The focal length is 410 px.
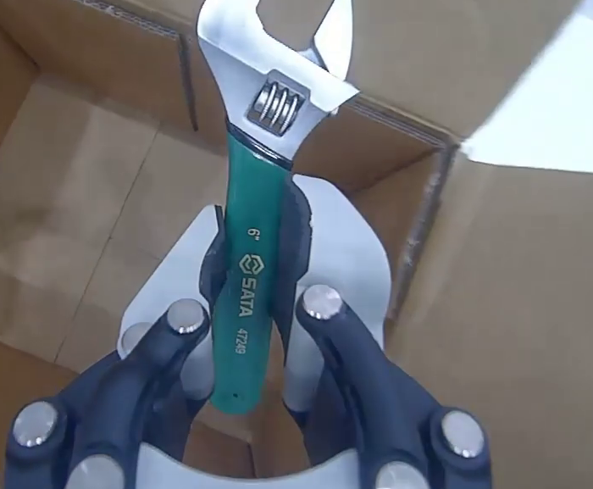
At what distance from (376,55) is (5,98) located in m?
0.285

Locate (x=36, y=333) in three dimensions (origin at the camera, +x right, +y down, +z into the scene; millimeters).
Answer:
(-210, 73, 311)

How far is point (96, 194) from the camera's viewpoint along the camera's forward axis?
321mm

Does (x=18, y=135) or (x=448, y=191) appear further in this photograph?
(x=18, y=135)

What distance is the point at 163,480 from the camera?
0.199 ft

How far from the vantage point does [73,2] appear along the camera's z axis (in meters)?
0.176

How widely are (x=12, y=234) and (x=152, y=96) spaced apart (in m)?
0.164

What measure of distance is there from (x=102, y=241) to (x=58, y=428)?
285 millimetres

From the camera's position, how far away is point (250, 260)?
0.127 m

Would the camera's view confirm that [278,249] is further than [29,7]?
No

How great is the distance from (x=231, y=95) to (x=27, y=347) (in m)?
0.308

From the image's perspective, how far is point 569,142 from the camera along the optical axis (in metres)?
0.401

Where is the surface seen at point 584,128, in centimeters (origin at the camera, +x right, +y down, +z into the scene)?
(28.2, -11.3, 40.4)

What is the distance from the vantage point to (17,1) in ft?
0.634

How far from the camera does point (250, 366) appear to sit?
145 mm

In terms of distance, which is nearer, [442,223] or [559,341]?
[559,341]

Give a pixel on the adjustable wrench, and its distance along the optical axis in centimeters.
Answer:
(250, 178), 11.7 centimeters

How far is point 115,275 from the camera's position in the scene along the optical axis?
1.063 feet
